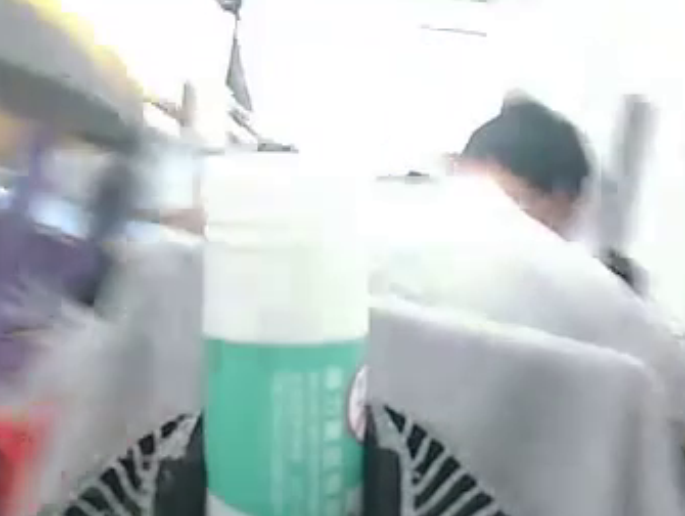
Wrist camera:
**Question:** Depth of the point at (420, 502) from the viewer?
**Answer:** Depth: 0.109 m.

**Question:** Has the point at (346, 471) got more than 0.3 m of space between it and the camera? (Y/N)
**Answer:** N

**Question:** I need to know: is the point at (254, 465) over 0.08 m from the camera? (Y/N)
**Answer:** Y

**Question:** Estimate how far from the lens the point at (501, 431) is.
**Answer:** I'd say 0.701 m.

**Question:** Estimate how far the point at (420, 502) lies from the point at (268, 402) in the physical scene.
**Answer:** Estimated: 0.024 m.

